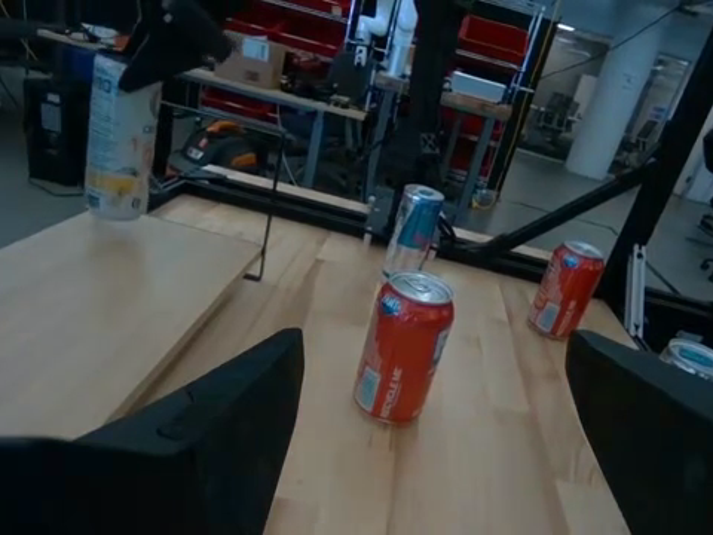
Operator: I'm wondering whether the red can located at <574, 269> is less wide than 8.6 cm. Return a boolean.
Robot: true
Operator: The red can located at <574, 269>: how long? Reply in plain English.
Robot: Measured end to end, the red can located at <574, 269> is approximately 12.9 cm.
Operator: From the camera's point of view, which is nearer: the red can located at <574, 269> or the white can located at <122, 124>? Reply in plain English.
Robot: Depth-wise, of the red can located at <574, 269> and the white can located at <122, 124>, the nearer is the white can.
